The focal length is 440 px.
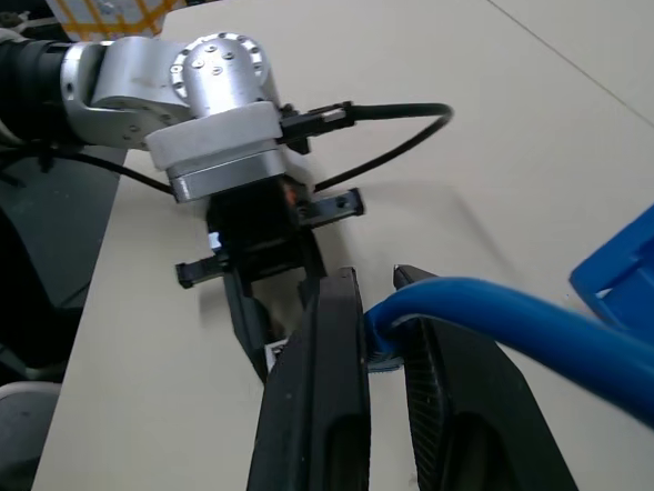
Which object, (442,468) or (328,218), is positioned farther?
(328,218)

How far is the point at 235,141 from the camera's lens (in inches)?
6.91

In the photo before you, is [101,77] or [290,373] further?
[101,77]

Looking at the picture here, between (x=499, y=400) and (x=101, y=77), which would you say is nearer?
(x=499, y=400)

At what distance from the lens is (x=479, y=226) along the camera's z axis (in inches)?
10.98

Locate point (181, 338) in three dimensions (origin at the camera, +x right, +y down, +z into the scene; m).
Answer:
(-0.088, 0.056, 0.266)

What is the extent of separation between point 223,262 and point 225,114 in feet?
0.23

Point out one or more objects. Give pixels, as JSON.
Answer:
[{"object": "blue cable", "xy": [516, 319]}]

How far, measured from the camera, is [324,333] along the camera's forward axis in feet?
0.23

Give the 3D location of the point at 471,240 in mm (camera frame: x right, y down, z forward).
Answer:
(90, -3, 273)

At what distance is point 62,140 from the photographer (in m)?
0.28

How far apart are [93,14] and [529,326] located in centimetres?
161.5

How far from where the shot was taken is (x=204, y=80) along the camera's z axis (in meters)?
0.22

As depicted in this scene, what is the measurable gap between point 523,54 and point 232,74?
317 millimetres

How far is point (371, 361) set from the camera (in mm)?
85

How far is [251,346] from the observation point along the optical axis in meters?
0.21

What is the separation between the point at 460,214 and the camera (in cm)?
28.5

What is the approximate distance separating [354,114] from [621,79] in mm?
284
